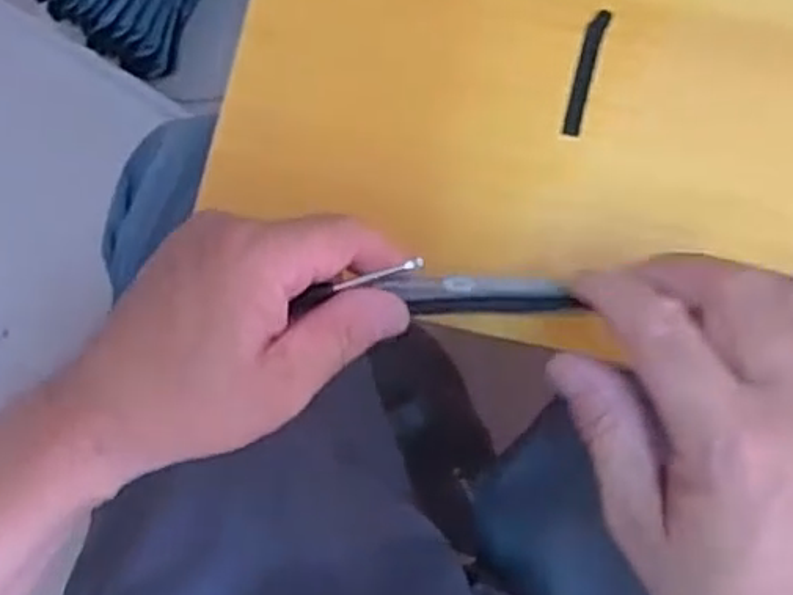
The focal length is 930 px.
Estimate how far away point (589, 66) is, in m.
0.42
